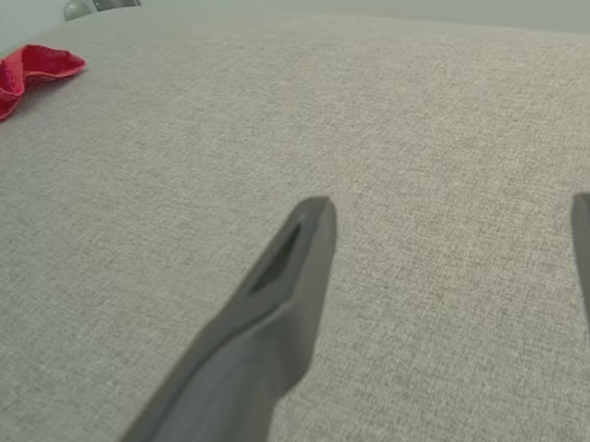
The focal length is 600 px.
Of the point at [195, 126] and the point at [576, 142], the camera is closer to the point at [576, 142].
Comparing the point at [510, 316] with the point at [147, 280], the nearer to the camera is the point at [510, 316].
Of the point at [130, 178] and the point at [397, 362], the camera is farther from the point at [130, 178].
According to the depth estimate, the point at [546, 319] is 8 inches from the camera.
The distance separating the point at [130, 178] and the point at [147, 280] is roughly 3 inches.
